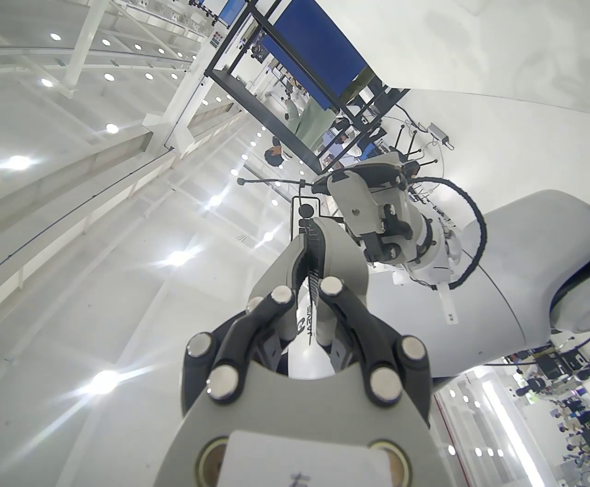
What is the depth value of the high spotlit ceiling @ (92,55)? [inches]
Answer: 130.5 inches.
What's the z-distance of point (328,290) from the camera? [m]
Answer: 0.086 meters.
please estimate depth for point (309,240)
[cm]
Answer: 11.8 centimeters.
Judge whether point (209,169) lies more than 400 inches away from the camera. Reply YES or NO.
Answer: NO.
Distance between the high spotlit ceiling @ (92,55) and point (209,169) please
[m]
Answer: 2.764 meters.
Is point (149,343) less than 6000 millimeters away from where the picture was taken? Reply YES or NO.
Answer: YES.
